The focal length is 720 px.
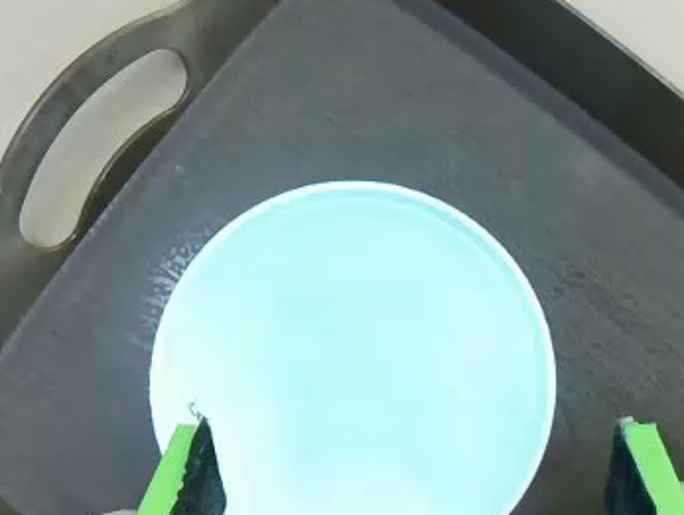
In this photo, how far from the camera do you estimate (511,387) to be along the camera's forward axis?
0.634 ft

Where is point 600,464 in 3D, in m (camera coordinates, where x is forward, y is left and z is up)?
(0.246, -0.095, -0.077)

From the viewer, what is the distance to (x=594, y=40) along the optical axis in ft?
0.81

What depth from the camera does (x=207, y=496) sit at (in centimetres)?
13.0

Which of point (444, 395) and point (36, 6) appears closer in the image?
point (444, 395)

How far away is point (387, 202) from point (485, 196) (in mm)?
72

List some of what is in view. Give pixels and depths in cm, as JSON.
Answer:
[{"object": "light blue bowl", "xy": [353, 383], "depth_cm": 19.3}]

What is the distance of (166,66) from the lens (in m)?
0.26

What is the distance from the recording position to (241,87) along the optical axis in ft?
0.85

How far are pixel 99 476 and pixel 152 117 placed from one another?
132 mm

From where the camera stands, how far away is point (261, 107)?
25.9 centimetres

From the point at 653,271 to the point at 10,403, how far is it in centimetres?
24.7

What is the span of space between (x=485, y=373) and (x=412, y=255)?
3.9 cm

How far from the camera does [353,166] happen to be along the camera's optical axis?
0.26m

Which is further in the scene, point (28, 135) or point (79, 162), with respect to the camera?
point (79, 162)

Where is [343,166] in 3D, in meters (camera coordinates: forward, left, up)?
(0.257, -0.001, 0.033)

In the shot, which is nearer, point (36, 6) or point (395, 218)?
point (395, 218)

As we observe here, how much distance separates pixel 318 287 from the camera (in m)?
0.20
